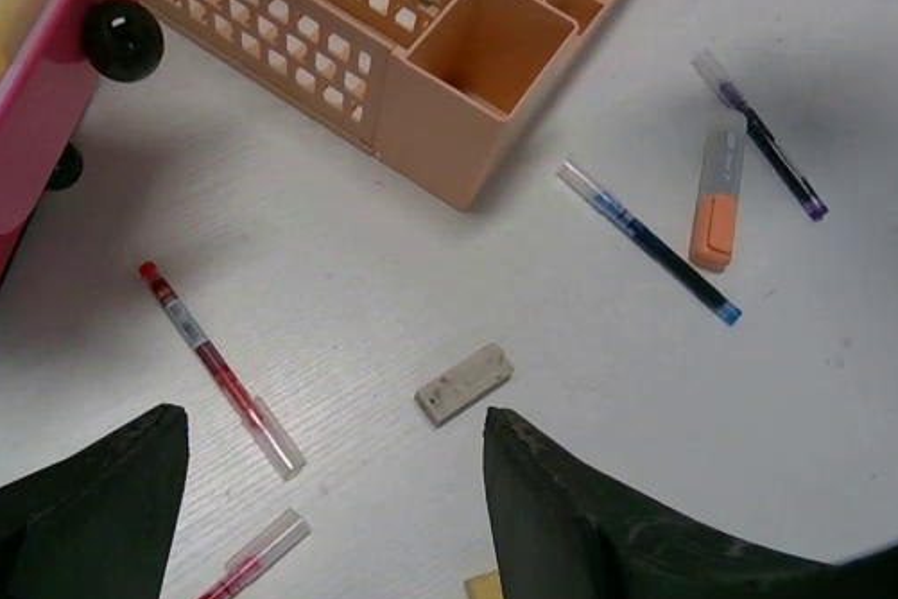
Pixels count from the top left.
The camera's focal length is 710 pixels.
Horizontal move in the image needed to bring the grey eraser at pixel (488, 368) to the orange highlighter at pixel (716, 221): right.
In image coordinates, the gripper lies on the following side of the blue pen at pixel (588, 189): left.
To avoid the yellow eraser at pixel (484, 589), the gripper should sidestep left.
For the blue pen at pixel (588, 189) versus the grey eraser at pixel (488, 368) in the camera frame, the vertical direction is up.
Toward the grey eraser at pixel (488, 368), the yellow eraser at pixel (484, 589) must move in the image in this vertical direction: up.
